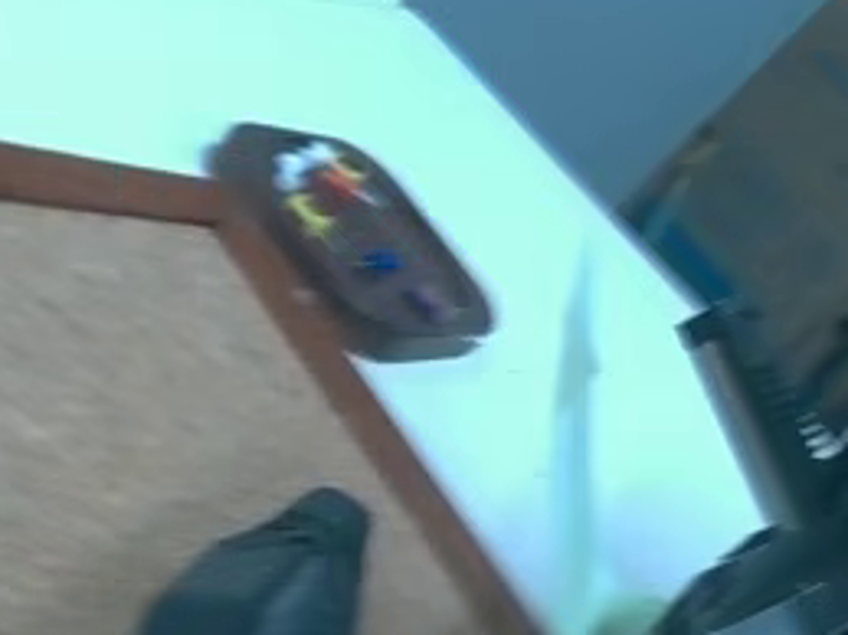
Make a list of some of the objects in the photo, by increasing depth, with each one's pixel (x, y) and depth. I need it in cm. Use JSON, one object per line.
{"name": "brown tray", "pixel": [394, 289], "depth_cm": 39.8}
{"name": "colorful push pin", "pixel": [293, 168], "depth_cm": 40.1}

